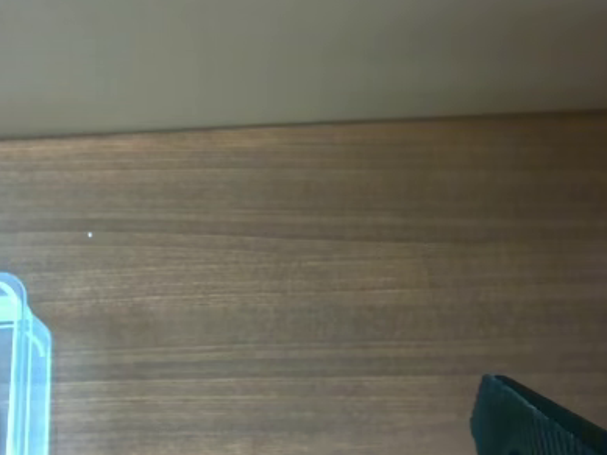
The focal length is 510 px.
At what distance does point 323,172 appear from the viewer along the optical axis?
0.503 m

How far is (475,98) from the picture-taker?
1.743 ft

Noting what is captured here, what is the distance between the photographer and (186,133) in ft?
1.625

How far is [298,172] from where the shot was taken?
49.9 centimetres

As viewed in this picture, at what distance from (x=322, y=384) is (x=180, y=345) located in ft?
0.395

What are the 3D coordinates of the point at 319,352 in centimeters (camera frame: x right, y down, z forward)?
(1.1, 10.5, 43.2)

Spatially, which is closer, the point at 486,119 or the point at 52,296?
the point at 52,296

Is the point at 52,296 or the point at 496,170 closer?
the point at 52,296

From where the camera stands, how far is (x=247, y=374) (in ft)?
1.359

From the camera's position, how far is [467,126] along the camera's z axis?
0.554m

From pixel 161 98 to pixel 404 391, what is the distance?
32.8 centimetres

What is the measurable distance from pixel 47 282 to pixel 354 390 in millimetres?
275

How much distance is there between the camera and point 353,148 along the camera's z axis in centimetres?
52.0

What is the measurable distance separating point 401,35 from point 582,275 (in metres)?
0.278

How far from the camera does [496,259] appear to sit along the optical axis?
1.632 ft

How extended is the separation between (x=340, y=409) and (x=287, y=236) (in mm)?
154

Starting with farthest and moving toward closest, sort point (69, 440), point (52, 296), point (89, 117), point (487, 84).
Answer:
point (487, 84) → point (89, 117) → point (52, 296) → point (69, 440)

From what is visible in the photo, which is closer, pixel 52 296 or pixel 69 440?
pixel 69 440

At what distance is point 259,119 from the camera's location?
0.503m

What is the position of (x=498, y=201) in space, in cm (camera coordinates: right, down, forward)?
(18.6, -2.6, 52.3)

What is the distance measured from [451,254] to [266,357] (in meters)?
0.198

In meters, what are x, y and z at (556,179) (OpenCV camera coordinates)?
(0.249, -0.048, 0.545)

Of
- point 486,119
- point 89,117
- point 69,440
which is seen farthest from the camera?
point 486,119
